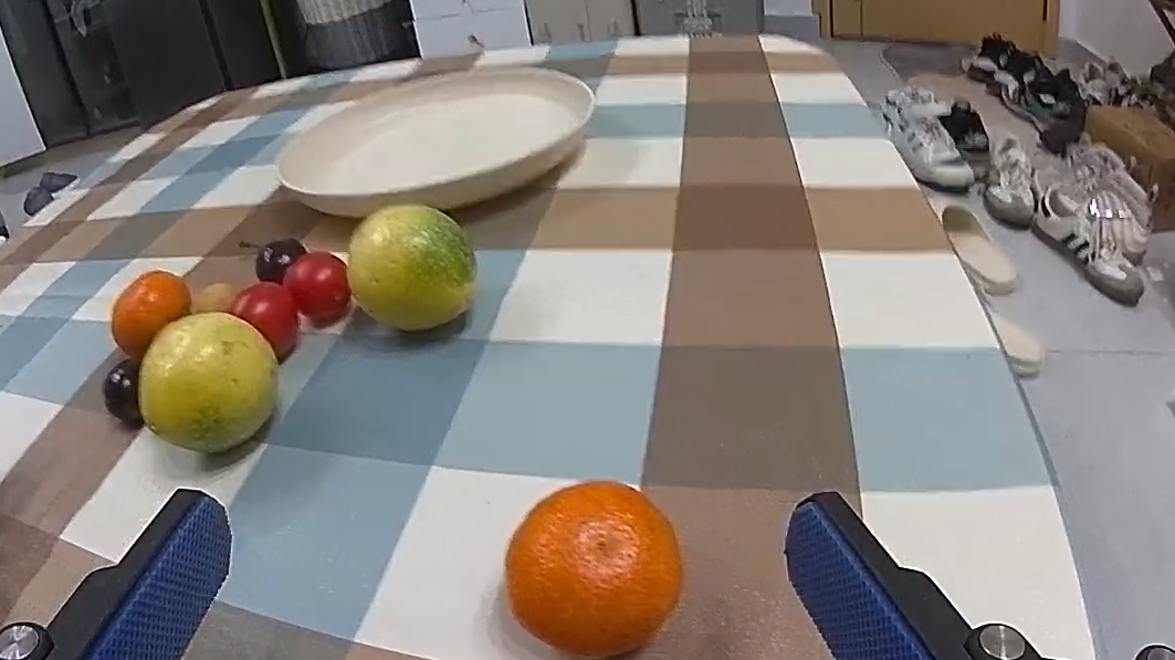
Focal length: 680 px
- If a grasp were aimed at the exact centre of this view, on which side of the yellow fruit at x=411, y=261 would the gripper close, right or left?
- Right.
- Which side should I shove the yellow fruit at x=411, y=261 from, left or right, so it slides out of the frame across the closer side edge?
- Right.
